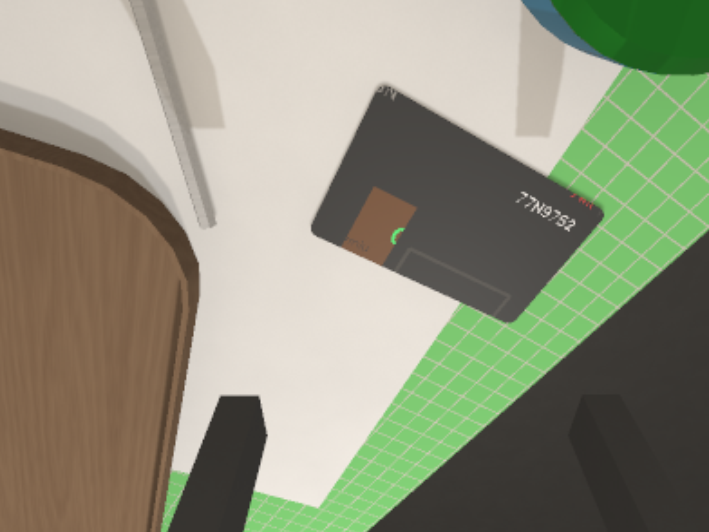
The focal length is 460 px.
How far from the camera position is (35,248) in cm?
16.7

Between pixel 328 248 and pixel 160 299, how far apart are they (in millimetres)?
67

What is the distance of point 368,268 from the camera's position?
0.544 feet

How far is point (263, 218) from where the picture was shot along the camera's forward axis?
0.158 meters

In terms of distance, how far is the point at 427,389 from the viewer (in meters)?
0.196

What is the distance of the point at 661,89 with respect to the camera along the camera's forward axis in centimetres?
12.9

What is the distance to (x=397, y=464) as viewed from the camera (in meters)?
0.223

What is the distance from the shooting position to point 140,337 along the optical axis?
185mm

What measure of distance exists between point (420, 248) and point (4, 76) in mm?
133

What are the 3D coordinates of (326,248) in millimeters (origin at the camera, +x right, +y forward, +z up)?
(-9, 163, 6)

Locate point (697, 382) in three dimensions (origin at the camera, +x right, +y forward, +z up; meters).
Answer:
(0.900, 1.119, -0.306)

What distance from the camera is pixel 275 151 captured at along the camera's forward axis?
14.6cm

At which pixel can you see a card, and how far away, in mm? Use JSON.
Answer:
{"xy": [451, 210], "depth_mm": 151}

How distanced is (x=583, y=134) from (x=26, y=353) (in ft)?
0.731
